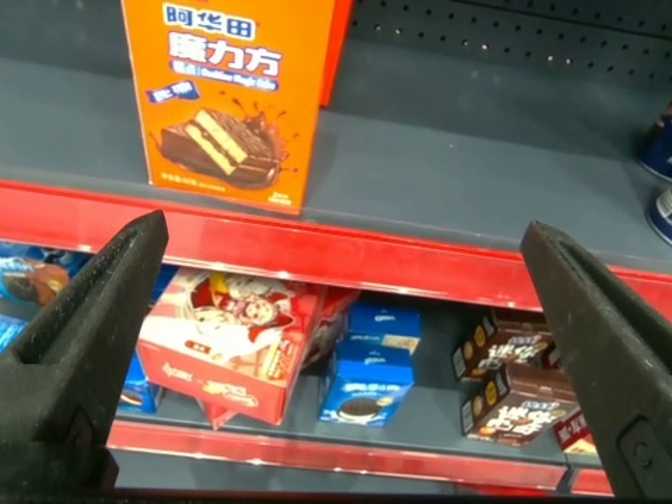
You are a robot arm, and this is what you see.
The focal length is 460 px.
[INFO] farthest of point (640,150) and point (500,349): Point (500,349).
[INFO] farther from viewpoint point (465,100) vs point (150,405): Point (150,405).
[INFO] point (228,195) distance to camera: 29.1cm.
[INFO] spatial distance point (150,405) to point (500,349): 46.3cm.
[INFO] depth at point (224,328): 43.5cm.
